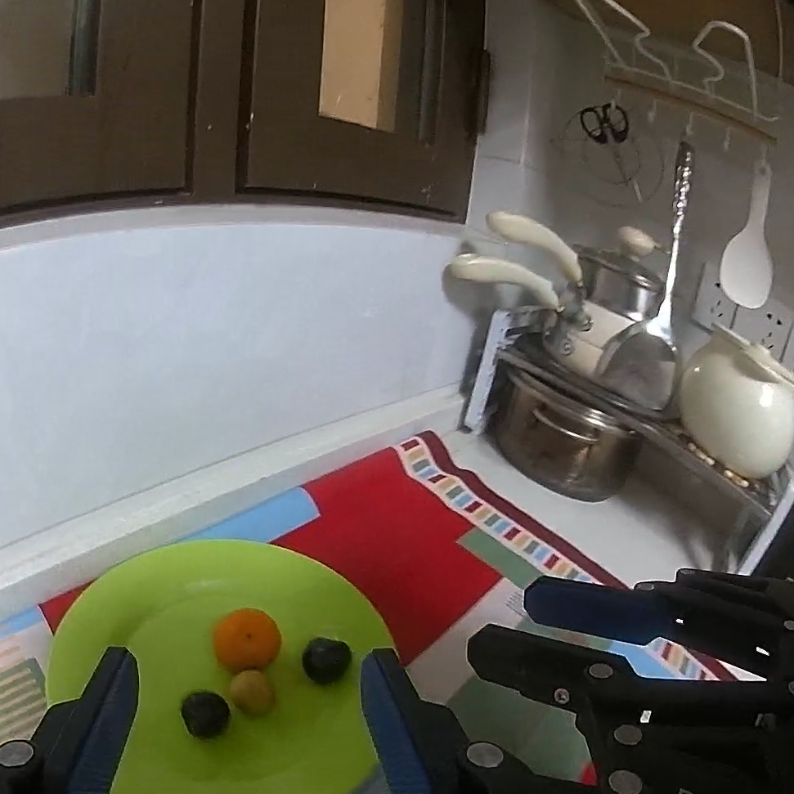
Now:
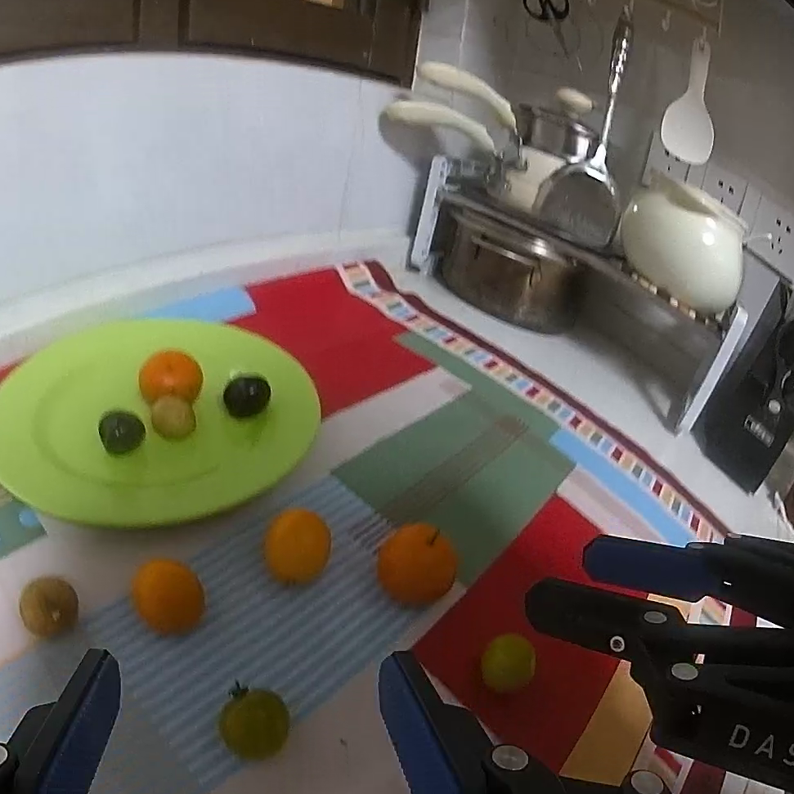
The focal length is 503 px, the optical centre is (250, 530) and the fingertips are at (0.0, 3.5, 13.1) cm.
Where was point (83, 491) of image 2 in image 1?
[173, 785]
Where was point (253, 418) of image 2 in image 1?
[334, 685]
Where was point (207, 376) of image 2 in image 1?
[284, 636]
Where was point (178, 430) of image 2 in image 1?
[260, 705]
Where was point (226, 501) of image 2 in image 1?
out of view
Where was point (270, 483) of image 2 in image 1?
[359, 781]
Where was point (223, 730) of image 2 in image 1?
out of view
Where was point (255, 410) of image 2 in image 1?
[336, 676]
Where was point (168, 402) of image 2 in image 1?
[249, 675]
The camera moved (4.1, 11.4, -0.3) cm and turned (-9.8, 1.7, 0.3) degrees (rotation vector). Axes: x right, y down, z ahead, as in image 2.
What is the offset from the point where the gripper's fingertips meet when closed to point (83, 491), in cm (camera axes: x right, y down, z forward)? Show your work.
Same point in image 1: (173, 785)
Lens distortion: too large to triangulate
Estimated depth ≈ 26.2 cm
Right of the camera ≈ -9.0 cm
Down from the camera ≈ -2.2 cm
From the fingertips = (right, down, depth) - fingertips = (-9.0, -2.2, 26.2) - (0.0, 3.5, 13.1) = (-9.0, -5.7, 13.1) cm
Between the fingers? no
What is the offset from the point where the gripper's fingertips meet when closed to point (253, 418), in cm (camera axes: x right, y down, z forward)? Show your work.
Same point in image 1: (334, 685)
Lens distortion: small
Corrected for the turn = (334, 685) rotated by (9.8, -1.7, -0.3) degrees = (316, 594)
Parallax in y = 594 - 418 = 176 px
Pixels from centre = 594 - 530 = 64 px
Depth = (focal length * move down - pixels from centre * move ahead) / parallax = (503 * 11.4 - 64 * (-0.3)) / 176 = (5734.2 - (-19.2)) / 176 = 5753.4 / 176 = 32.7 cm
Right of the camera ≈ 0.3 cm
Down from the camera ≈ -7.4 cm
From the fingertips = (right, down, depth) - fingertips = (0.3, -7.4, 32.7) - (0.0, 3.5, 13.1) = (0.3, -10.9, 19.6) cm
Between the fingers? no
